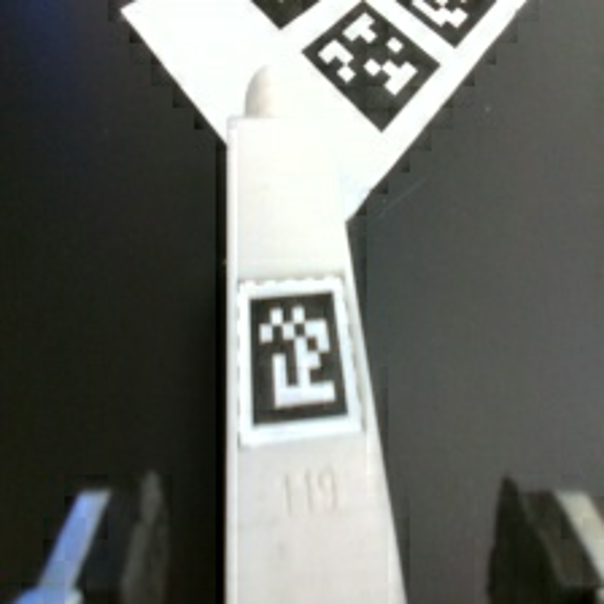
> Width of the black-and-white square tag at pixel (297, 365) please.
2.4cm
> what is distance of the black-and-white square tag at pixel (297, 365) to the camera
9.1cm
